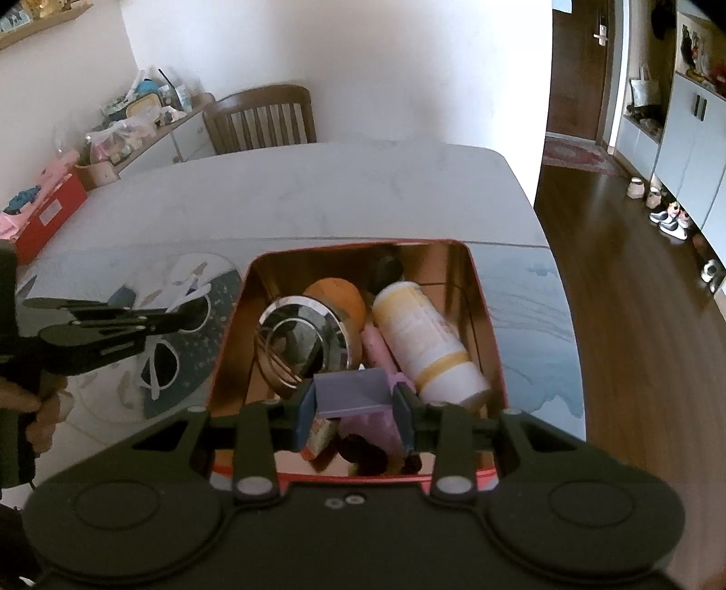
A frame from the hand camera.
Operator: Give a pixel on the purple block, and its distance along the optical axis in meters.
Robot: <352, 391>, 0.141 m
Operator: Locate a red box with one point.
Robot: <228, 345>
Operator: I need to know which of the chrome lid and point <449, 51> is farther from the camera. Answer in a sentence.
Robot: Checking the chrome lid against point <449, 51>, the farther from the camera turns out to be point <449, 51>.
Operator: Depth of point <394, 262> from the viewer? Answer in a sentence.
Robot: From where the picture was taken, point <394, 262> is about 0.253 m away.
